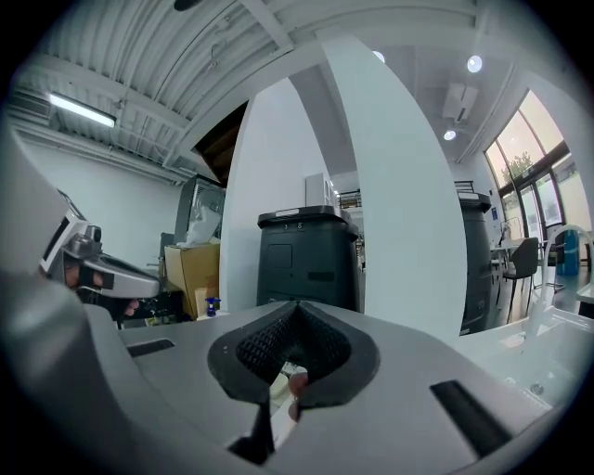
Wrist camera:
What's the distance to the point at (347, 134) from the camera position?
A) 49.1 ft B) 18.8 ft C) 11.6 ft D) 30.4 ft

C

please estimate depth for the point at (172, 232)
A) 8.5 ft B) 3.9 ft C) 1.8 ft D) 18.5 ft

A

Camera distance of the point at (421, 238)?
A) 0.5 ft B) 0.3 ft C) 0.7 ft D) 1.1 ft

C

At what distance from the camera does the point at (264, 119) appear?
A) 2.7 ft B) 3.8 ft

B

Along the viewing direction, how far away is the point at (277, 148)?
A) 2.4 ft B) 4.5 ft C) 1.3 ft

B

Is the point at (319, 242) or the point at (215, 153) the nearer one?
A) the point at (319, 242) B) the point at (215, 153)

A

